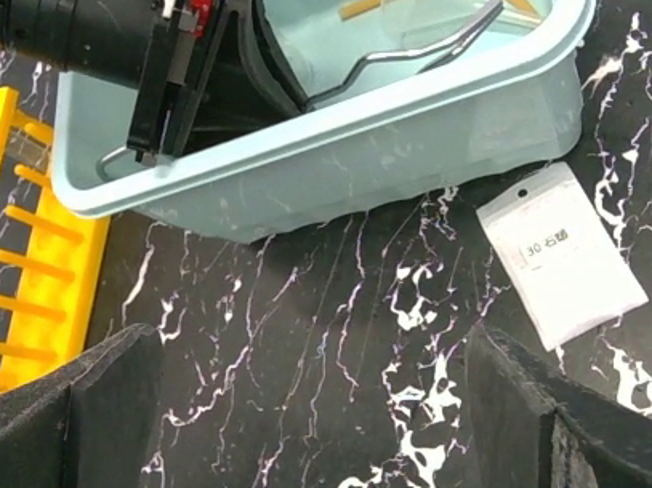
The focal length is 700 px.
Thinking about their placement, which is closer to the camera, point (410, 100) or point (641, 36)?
point (410, 100)

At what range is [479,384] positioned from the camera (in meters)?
0.135

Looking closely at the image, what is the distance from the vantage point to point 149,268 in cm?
53.5

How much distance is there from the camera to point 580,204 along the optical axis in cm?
38.5

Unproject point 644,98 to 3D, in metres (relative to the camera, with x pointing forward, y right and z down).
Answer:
(0.391, 0.182, -0.083)

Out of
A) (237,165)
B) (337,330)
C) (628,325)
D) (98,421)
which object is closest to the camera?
(98,421)

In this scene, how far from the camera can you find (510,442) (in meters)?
0.110

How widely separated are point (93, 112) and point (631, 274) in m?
0.318

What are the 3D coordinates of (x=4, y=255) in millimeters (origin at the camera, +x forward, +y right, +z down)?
(500, -229, 8)

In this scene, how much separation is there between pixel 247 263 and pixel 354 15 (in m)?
0.195

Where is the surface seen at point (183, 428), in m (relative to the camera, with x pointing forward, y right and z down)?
(0.476, -0.097, 0.126)

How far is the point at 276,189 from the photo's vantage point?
0.377 metres

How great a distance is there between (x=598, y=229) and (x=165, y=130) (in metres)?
0.234

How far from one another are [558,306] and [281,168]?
6.61 inches

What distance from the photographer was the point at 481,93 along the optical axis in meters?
0.299

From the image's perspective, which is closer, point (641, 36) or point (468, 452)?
point (468, 452)

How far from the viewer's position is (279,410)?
444 mm

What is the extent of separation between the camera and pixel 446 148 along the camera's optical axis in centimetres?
35.7

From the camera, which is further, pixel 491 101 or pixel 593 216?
pixel 593 216

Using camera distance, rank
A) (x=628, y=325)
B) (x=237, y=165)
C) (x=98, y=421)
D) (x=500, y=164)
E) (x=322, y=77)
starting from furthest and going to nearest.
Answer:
(x=322, y=77)
(x=500, y=164)
(x=628, y=325)
(x=237, y=165)
(x=98, y=421)

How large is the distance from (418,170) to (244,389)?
0.191 meters

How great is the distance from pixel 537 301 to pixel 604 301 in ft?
0.116

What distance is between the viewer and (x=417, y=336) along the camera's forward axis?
414mm
